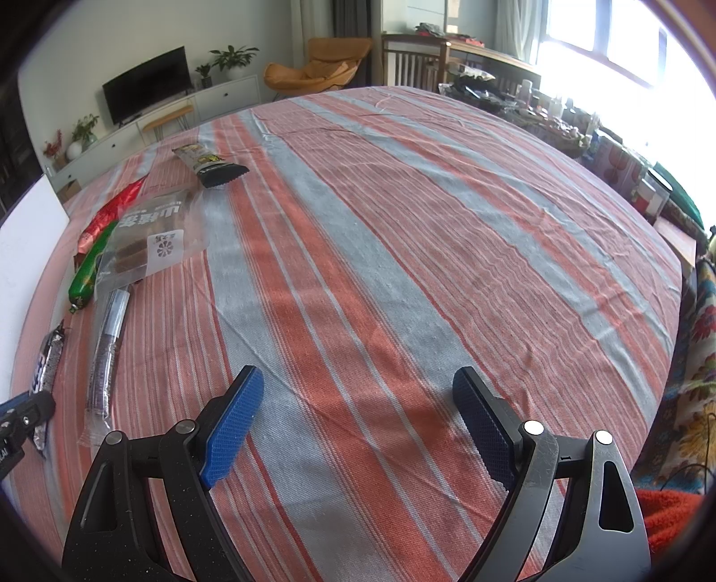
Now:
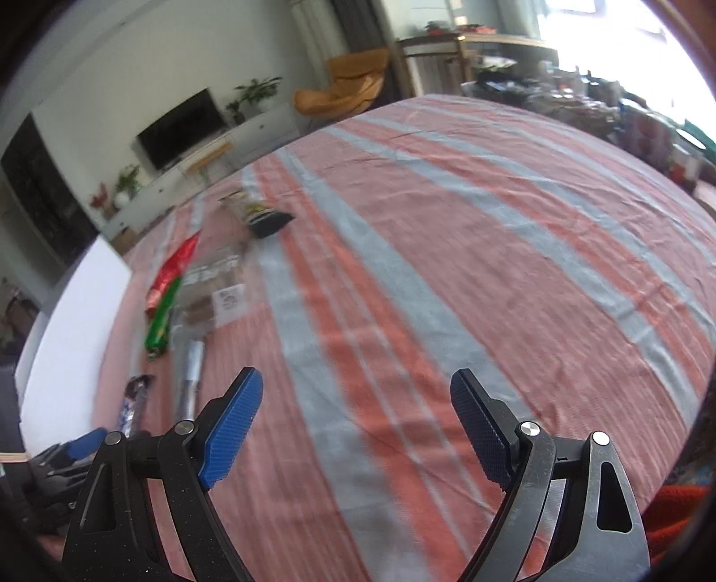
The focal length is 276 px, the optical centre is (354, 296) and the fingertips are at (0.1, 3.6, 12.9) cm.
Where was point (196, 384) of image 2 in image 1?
[116, 341]
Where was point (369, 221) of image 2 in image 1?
[328, 184]
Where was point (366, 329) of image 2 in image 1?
[316, 291]
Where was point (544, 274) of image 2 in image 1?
[511, 260]
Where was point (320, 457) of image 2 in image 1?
[257, 438]
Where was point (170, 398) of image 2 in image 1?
[88, 356]
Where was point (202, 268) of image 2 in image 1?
[142, 212]
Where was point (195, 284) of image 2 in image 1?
[131, 227]
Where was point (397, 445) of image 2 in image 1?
[351, 426]
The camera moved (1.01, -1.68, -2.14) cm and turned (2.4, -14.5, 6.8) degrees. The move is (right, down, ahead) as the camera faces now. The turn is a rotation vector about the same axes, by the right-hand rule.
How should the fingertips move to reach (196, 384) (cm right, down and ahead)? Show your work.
Match in image 1: (116, 341)
Lens distortion: too large to triangulate
Depth by eye ~ 17.4 cm
Right of the camera ~ -11.8 cm
Down from the camera ~ 6.6 cm
Offset = (right, down, depth) - fingertips = (-11.8, 6.6, 17.4) - (0.1, 3.6, 12.9) = (-11.9, 3.0, 4.5) cm
Would closing now pinch that exact spot? no
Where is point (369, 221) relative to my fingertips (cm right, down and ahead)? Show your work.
Match in image 1: (328, 184)
Lens distortion: too large to triangulate
Depth by eye ~ 24.3 cm
Right of the camera = (x - centre x) * depth / focal length = (369 - 354) * 24.3 / 276 = 1.3 cm
Down from the camera = (y - centre y) * depth / focal length = (221 - 296) * 24.3 / 276 = -6.6 cm
Offset = (right, down, depth) - fingertips = (1.3, -6.6, 24.3) - (0.1, 3.6, 12.9) = (1.2, -10.2, 11.4) cm
Would closing now pinch that exact spot? no
